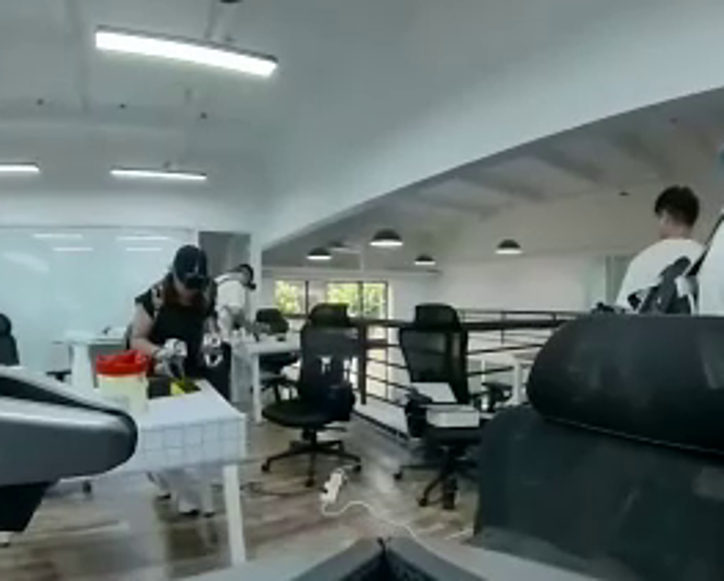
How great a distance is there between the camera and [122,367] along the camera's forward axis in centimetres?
145.5

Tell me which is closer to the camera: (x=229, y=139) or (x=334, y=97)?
(x=334, y=97)

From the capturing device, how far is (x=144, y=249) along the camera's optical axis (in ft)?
18.966

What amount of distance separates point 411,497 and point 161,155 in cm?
590.9

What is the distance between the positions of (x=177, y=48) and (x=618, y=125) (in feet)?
9.015

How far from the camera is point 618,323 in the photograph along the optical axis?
0.534 meters

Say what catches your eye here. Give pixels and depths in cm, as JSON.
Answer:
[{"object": "chair", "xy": [681, 474], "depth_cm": 39.7}]

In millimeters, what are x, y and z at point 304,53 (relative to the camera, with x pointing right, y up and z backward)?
(-600, 2422, -4019)

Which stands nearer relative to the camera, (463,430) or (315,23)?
(463,430)

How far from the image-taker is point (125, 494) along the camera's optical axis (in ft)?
7.502

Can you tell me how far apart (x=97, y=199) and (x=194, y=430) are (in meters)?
5.489

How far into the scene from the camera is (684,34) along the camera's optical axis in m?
1.559

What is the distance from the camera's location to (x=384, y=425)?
3.655 metres

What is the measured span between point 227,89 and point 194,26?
127.3 cm

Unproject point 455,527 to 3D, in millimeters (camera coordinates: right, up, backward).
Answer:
(487, -1240, -1944)

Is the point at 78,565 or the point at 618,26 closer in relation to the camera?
the point at 78,565

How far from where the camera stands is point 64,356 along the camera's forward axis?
16.970ft

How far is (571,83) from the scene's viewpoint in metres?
2.165
